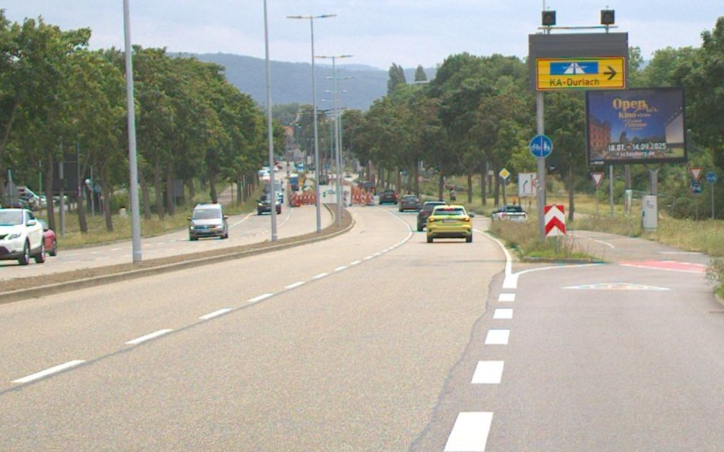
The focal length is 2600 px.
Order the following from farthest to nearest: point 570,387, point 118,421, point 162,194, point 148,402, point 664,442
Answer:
1. point 162,194
2. point 570,387
3. point 148,402
4. point 118,421
5. point 664,442

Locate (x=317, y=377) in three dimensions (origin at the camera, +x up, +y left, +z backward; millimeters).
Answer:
(-1288, 385, -22254)

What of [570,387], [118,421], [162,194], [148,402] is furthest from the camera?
[162,194]

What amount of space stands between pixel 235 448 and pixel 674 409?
4.36 metres

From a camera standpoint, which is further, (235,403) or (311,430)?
(235,403)

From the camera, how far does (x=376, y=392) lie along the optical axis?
67.5ft

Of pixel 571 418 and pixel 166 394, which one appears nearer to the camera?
pixel 571 418

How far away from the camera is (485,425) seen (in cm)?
1744

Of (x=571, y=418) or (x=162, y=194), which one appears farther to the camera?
(x=162, y=194)

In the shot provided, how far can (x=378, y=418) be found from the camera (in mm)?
18051

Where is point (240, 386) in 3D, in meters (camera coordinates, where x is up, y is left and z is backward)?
(-1.30, 0.99, -21.28)

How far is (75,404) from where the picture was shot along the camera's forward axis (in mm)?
19383

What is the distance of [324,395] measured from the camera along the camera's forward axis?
20.3 meters

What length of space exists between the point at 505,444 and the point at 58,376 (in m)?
6.81

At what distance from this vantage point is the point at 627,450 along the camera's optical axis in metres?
15.8

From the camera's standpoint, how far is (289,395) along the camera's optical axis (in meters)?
20.3

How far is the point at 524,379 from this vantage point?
2217 cm

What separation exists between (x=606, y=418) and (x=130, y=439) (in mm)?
3628

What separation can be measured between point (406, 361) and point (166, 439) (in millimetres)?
8178

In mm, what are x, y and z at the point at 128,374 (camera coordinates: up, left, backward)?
(-1257, 1976, -22171)

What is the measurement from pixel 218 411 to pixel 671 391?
405 centimetres

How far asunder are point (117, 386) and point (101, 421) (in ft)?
11.0

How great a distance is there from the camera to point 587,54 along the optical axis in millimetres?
68019
